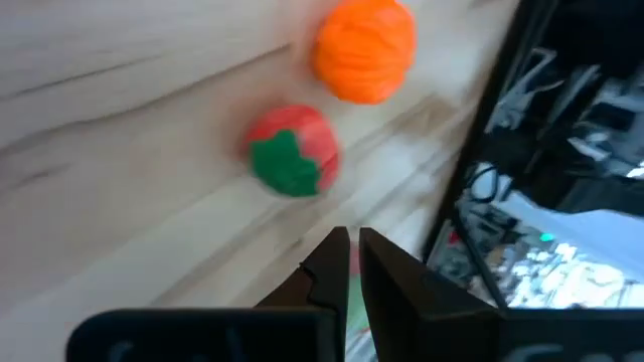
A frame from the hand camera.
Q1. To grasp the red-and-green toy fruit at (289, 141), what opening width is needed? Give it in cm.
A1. 3.9

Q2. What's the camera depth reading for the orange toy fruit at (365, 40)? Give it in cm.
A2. 13.8

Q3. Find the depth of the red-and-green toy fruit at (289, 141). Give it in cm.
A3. 13.3

